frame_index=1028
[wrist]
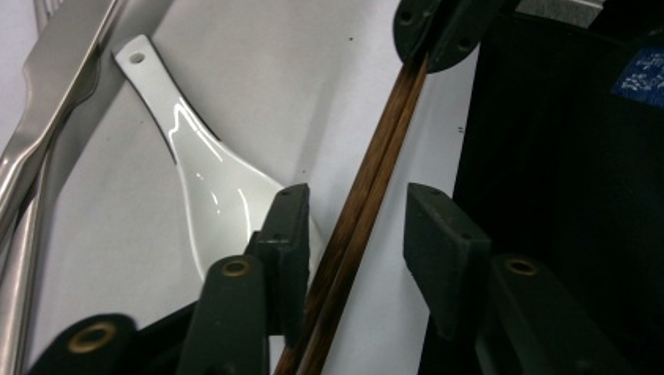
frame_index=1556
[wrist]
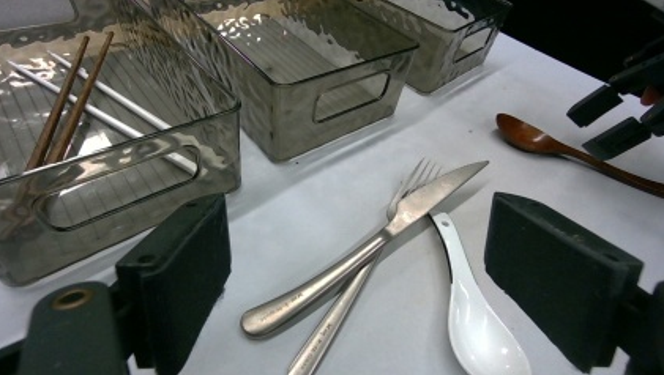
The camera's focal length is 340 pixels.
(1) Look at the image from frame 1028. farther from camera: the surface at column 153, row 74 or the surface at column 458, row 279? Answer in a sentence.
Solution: The more distant is the surface at column 153, row 74.
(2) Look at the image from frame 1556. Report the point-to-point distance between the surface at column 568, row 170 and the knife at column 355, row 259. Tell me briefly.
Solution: Just about 25.6 cm.
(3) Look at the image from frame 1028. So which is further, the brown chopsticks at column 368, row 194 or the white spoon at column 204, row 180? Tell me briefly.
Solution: The white spoon, by depth.
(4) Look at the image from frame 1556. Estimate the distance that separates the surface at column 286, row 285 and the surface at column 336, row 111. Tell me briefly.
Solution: Best guess: 18.8 cm.
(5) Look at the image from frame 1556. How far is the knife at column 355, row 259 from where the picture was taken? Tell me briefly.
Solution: Roughly 23.0 cm from the viewpoint.
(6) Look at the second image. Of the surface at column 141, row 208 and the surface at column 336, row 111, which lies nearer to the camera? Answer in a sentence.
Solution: That's the surface at column 141, row 208.
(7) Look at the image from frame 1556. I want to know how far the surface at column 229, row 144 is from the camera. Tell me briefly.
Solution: 22.5 cm or so.
